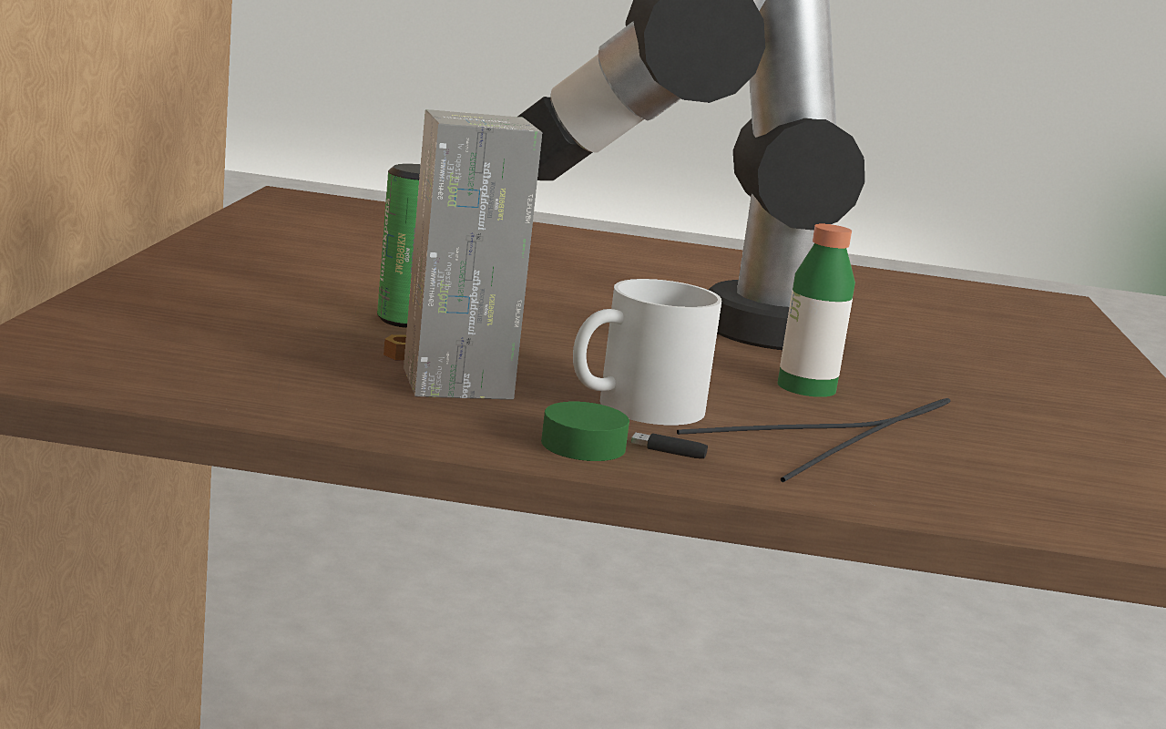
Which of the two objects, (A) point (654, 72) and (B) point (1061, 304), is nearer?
(A) point (654, 72)

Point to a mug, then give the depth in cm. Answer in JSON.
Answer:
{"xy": [654, 351], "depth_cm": 107.5}

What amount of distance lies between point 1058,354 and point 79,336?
90.5cm

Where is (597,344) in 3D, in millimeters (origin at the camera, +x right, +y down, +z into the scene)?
(12, -17, 1276)

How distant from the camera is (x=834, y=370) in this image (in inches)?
47.40

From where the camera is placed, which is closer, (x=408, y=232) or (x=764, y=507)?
(x=764, y=507)

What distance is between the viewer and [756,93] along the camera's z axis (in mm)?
1304

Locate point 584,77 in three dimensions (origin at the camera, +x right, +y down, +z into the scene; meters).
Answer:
(0.001, -0.238, 1.215)

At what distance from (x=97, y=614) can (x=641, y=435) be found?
0.81 metres

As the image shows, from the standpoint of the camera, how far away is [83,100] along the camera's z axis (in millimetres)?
1361

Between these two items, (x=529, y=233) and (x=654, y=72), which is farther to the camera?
(x=654, y=72)

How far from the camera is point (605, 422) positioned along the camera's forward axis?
101.3 centimetres

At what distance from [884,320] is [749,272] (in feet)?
0.68

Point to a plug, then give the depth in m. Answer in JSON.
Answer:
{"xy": [671, 445], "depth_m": 1.029}

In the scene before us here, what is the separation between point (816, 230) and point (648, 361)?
20.5 centimetres

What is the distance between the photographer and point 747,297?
1.35 metres

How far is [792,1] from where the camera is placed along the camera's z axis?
4.124ft

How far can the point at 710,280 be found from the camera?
1.56 metres

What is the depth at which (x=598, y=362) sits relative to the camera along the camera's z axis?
1227 millimetres
